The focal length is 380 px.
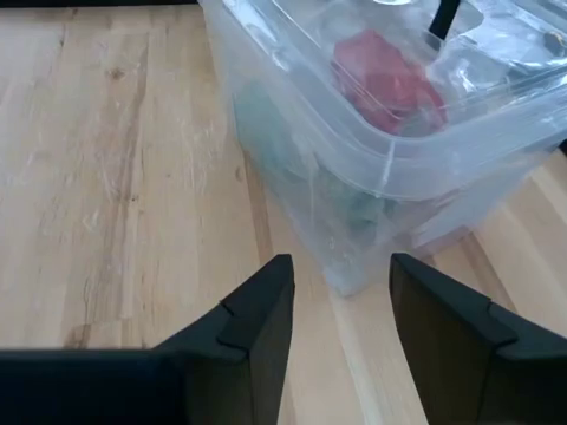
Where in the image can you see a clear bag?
(501, 59)

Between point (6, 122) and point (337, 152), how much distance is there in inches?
13.55

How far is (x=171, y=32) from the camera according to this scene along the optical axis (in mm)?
464

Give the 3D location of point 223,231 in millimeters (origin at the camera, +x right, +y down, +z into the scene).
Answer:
(-45, 15, 296)

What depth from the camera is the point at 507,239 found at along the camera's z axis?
0.300 metres

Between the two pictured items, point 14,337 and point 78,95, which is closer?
point 14,337

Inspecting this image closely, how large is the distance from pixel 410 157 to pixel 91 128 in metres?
0.311

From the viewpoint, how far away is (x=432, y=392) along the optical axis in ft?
0.254

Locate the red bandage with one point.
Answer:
(384, 72)

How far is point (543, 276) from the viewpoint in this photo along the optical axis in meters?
0.279

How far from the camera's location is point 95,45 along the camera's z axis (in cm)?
44.0

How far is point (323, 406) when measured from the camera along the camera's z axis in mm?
222

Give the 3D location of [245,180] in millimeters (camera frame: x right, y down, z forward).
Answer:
(-32, -27, 328)

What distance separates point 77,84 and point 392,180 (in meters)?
0.370

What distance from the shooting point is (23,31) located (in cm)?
45.2

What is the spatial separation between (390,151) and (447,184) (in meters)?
0.030

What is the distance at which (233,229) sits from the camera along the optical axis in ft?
0.975

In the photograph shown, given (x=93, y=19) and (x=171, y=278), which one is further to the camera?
(x=93, y=19)

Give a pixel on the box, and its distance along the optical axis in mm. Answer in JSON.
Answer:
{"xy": [425, 177], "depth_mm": 157}

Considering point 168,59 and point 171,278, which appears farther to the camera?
point 168,59
